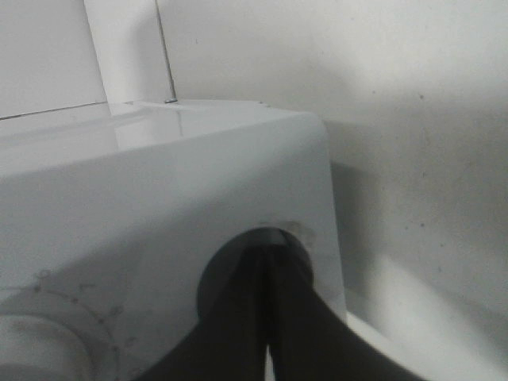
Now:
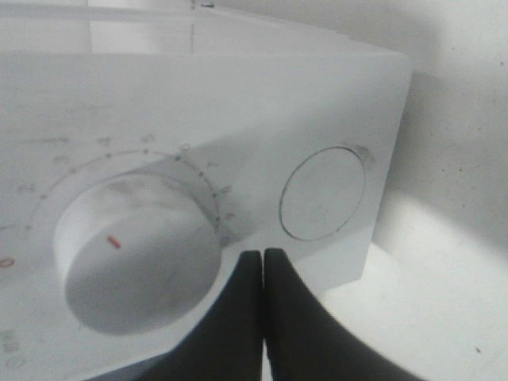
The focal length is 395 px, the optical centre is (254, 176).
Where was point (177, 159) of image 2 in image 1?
[36, 290]
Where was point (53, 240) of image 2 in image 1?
out of view
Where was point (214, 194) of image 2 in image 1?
[101, 321]
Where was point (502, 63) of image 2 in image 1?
[422, 96]
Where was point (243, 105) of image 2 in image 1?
[107, 210]
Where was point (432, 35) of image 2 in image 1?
[351, 82]
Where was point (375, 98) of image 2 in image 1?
[287, 166]
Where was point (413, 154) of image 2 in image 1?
[372, 216]
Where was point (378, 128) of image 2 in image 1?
[304, 198]
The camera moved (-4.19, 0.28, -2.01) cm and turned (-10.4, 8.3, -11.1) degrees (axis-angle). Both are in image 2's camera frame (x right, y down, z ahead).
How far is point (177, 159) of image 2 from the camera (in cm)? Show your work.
In image 1: (36, 290)
Lens distortion: small
With the camera's turn undone = (36, 290) rotated by (10.4, -8.3, 11.1) degrees = (-51, 171)
Shift in x = -51 − 177 = -228 px
Pixels from centre = -51 − 254 = -305 px
Depth = (focal length × move right − pixels from centre × move ahead) ÷ shift = (395 × (-4.19) − (-305) × (-2.01)) ÷ (-228) = (-1655.05 − 613.05) ÷ (-228) = -2268.1 ÷ (-228) = 9.9 cm
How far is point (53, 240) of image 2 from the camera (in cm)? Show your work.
In image 1: out of view, so can't triangulate
Depth ≈ 9.3 cm
